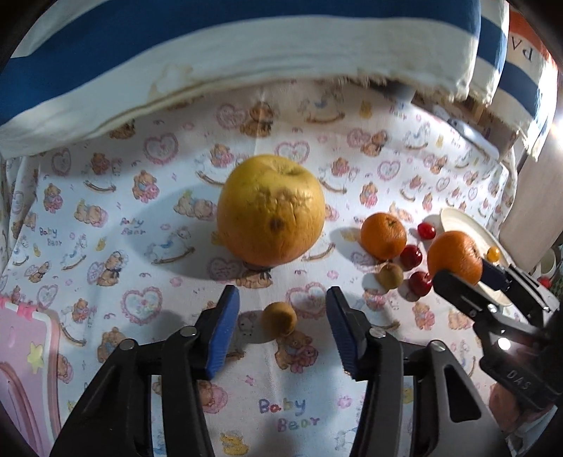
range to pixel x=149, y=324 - 126mm
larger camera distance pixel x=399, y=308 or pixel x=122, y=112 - pixel x=399, y=308
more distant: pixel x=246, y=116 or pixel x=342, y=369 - pixel x=246, y=116
